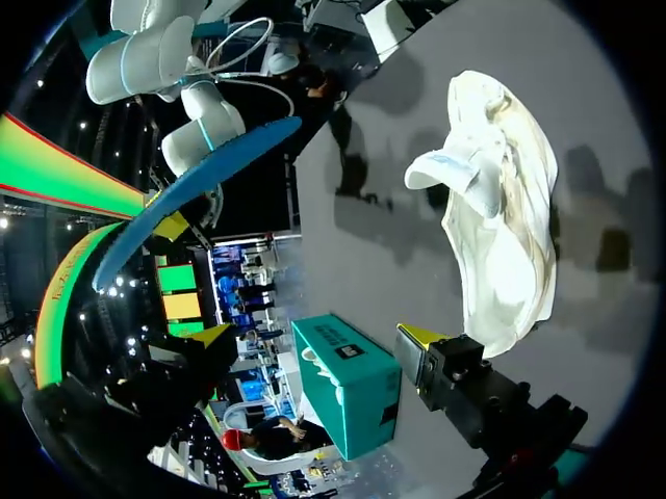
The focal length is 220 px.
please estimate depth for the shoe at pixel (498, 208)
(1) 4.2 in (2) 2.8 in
1
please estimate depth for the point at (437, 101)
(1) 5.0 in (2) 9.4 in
2
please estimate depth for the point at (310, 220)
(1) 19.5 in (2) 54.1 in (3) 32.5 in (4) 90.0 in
3
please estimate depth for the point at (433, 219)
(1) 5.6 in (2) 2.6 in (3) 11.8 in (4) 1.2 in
3
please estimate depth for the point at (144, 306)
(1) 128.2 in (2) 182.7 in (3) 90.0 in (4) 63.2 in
2
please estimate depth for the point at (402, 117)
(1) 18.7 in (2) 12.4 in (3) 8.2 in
2
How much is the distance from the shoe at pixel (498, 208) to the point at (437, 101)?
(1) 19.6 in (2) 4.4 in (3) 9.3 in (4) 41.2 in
3
